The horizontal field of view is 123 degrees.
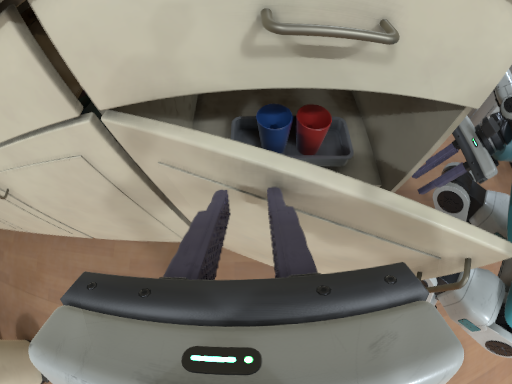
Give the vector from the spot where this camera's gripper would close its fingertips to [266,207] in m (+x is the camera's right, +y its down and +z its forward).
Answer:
(0.018, 0.008, 0.044)

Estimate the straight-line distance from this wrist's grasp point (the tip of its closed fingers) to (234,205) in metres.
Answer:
0.083

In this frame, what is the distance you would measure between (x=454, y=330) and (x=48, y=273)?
185.4 centimetres

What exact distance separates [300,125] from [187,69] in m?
0.310

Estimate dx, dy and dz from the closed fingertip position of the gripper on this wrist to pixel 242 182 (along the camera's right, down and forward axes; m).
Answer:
(-0.006, -0.017, 0.017)

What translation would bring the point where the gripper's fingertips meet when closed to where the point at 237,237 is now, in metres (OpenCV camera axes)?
(-0.031, 0.083, 0.266)

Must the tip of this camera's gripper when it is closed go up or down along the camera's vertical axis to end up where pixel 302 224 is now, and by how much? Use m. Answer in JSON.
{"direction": "down", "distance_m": 0.027}

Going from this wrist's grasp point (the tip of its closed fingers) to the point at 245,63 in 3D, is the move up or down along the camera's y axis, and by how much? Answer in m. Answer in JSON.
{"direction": "up", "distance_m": 0.113}

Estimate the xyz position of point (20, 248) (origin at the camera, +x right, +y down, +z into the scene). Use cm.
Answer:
(-133.3, 32.0, 85.3)

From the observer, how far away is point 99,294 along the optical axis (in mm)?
66

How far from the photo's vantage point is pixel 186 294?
7.0 centimetres

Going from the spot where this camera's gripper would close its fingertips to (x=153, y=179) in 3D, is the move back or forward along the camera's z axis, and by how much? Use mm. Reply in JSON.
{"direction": "forward", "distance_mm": 137}

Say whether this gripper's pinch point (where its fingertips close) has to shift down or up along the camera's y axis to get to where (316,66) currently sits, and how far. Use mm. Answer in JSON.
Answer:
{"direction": "up", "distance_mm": 114}

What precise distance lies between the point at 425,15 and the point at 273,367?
22.7 cm

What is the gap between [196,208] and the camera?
385 mm

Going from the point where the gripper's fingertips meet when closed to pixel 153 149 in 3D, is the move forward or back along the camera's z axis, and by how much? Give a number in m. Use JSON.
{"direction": "forward", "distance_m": 0.028}

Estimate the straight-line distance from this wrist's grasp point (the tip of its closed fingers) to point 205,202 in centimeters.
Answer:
13.7

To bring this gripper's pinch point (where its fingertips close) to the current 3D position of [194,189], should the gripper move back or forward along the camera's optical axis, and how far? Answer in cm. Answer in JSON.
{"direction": "forward", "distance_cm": 8.6}

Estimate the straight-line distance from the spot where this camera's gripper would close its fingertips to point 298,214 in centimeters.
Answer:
5.8

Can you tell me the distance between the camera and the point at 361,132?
564mm
